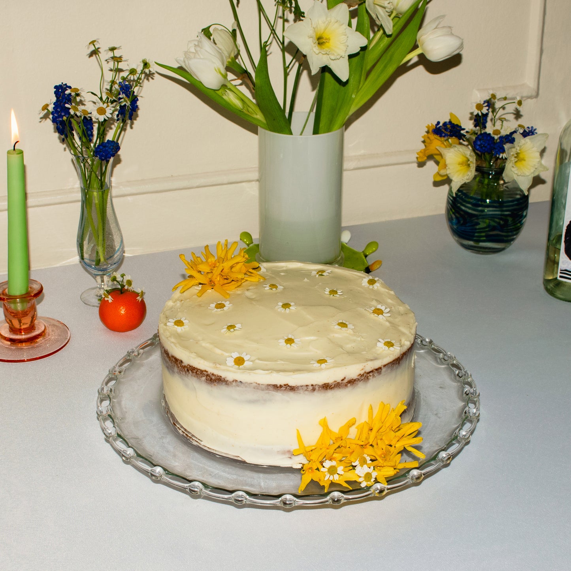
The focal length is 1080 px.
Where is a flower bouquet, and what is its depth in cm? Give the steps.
Position in the image: (96, 156)
Endpoints: (94, 305), (96, 42)
Size in the image = √((96 − 94)² + (305 − 42)²) = 263 px
Real size ≈ 28.3 cm
Distance from the camera = focal length × real size ÷ size in the image = 1080 × 28.3 ÷ 263 = 116.2 cm
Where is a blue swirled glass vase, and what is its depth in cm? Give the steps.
Position in the image: (487, 212)
Endpoints: (462, 246), (511, 181)
Size in the image = √((511 − 462)² + (246 − 181)²) = 81 px
Real size ≈ 9.8 cm
Distance from the camera = focal length × real size ÷ size in the image = 1080 × 9.8 ÷ 81 = 130.7 cm
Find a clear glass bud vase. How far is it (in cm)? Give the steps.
Position in the image: (97, 225)
Endpoints: (94, 158), (98, 303)
Size in the image = √((98 − 94)² + (303 − 158)²) = 145 px
Real size ≈ 15.7 cm
Distance from the camera = focal length × real size ÷ size in the image = 1080 × 15.7 ÷ 145 = 116.9 cm
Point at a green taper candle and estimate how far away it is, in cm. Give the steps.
Position in the image: (17, 220)
Endpoints: (12, 111), (19, 294)
Size in the image = √((19 − 12)² + (294 − 111)²) = 183 px
Real size ≈ 17.3 cm
Distance from the camera = focal length × real size ÷ size in the image = 1080 × 17.3 ÷ 183 = 102.1 cm
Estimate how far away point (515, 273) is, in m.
1.289
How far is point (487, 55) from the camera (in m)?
1.397
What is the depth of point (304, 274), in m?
1.052
